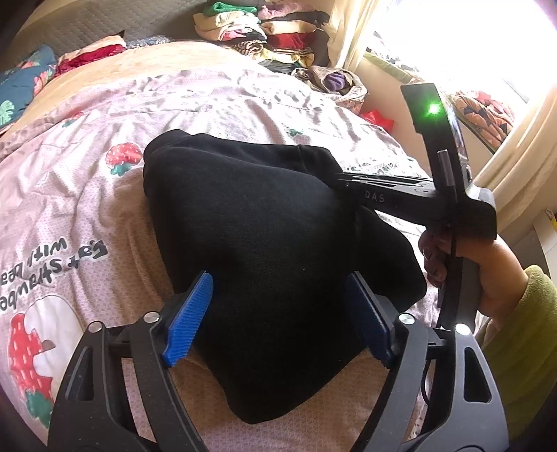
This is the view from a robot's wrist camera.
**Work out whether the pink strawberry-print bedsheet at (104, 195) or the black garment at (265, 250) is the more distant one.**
the pink strawberry-print bedsheet

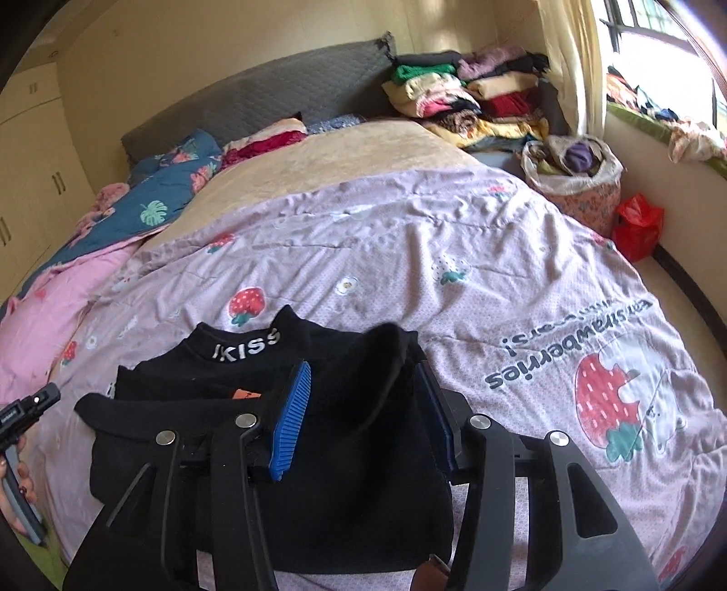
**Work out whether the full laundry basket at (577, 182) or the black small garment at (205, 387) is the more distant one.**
the full laundry basket

